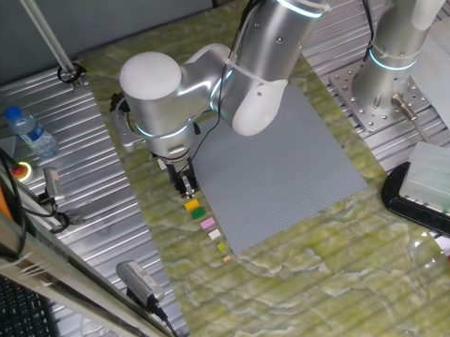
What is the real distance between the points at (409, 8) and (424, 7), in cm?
3.4
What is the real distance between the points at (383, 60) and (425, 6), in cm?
19.8
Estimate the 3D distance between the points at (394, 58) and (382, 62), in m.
0.036
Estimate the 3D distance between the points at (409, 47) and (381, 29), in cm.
7.8
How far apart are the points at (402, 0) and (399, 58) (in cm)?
16.5
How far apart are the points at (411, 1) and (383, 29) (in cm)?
12.0
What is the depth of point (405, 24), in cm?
95.7
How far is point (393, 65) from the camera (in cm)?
106.7
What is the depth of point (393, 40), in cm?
100.5
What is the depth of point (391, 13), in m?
0.969
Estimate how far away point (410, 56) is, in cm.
104.7
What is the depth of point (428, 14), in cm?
92.1
